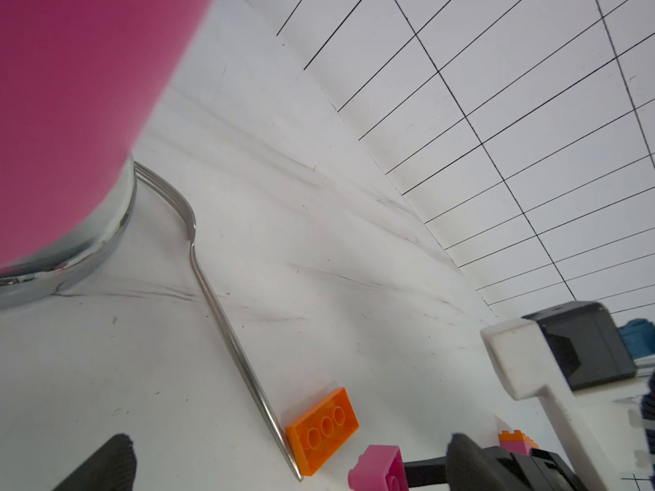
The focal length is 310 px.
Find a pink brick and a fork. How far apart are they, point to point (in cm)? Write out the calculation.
Pink brick: at (378, 473), depth ≈ 16.0 cm
Fork: at (214, 303), depth ≈ 20.5 cm
Gap across the image ≈ 12.4 cm
Depth gap = 20.5 - 16.0 = 4.5 cm
Distance = sqrt(gap across the image^2 + depth gap^2) = sqrt(12.4^2 + 4.5^2) = 13.2 cm
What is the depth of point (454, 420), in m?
0.39
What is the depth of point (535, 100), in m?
0.43
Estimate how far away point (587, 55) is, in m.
0.39
